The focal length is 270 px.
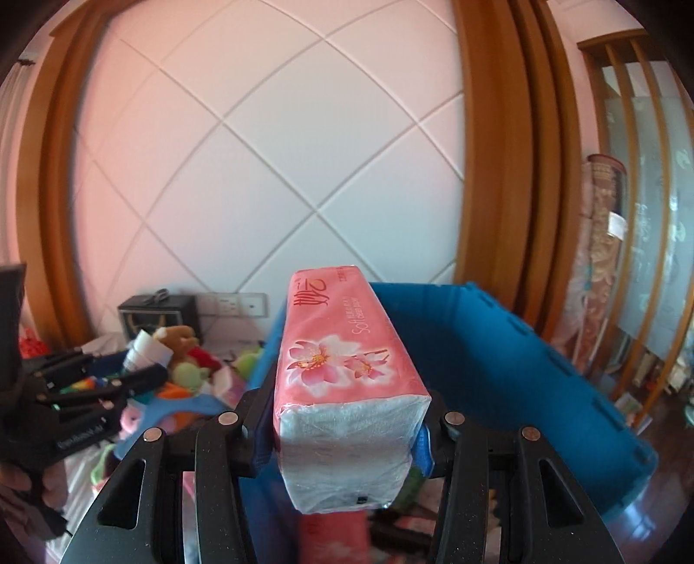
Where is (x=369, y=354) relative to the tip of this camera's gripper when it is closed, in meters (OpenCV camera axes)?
(0.008, -0.017, -0.040)

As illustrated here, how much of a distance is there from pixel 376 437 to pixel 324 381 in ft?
0.081

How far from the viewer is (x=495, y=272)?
0.726 metres

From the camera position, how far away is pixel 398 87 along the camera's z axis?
2.035 feet

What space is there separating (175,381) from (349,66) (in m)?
0.963

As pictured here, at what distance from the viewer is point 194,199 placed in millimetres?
699

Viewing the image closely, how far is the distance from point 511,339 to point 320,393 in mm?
437

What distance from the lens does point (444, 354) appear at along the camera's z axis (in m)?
0.630

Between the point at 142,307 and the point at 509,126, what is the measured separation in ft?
4.078

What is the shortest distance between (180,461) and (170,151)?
913 mm

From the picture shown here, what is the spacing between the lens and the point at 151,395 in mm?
413

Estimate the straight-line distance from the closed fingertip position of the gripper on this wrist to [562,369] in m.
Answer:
0.334

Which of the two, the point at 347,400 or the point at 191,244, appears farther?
the point at 191,244

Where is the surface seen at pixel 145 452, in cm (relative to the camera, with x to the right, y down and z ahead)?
(-5.6, 4.5, 5.1)

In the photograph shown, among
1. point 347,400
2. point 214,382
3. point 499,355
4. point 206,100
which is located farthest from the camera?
point 206,100

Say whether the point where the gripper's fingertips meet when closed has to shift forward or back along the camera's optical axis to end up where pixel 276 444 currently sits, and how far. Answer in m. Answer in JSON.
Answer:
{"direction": "back", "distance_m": 0.055}

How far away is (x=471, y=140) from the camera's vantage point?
0.593m

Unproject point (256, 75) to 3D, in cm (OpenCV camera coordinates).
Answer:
(-25.9, -66.7, 57.5)

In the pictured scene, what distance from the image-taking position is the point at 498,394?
0.397 meters

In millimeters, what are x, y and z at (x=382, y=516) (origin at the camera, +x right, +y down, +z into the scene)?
(60, 320, 290)

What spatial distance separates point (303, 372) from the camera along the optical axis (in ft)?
0.265

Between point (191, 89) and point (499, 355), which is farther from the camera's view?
point (191, 89)

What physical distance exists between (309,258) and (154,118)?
0.743m

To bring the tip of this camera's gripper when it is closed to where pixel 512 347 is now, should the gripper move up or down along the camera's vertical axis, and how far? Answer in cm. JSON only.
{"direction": "down", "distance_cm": 5.1}

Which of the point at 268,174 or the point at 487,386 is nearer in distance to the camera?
the point at 487,386

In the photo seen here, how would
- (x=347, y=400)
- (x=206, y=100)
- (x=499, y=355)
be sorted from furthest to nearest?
1. (x=206, y=100)
2. (x=499, y=355)
3. (x=347, y=400)

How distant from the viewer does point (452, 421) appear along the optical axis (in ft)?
0.233
